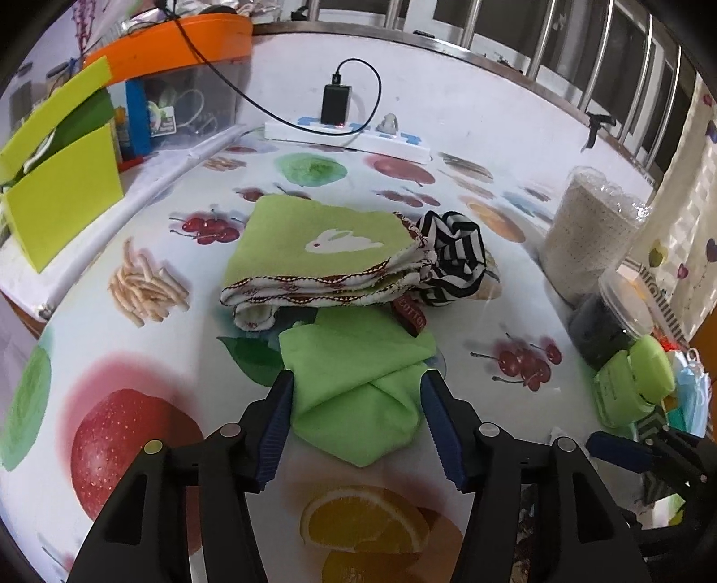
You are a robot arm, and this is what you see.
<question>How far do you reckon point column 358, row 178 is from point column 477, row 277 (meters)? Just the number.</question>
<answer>0.200</answer>
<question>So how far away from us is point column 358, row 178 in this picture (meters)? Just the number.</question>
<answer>0.286</answer>
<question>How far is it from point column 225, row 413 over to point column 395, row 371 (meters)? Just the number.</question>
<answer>0.083</answer>
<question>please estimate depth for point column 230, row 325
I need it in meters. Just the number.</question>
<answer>0.138</answer>
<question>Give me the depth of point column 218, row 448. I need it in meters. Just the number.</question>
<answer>0.066</answer>
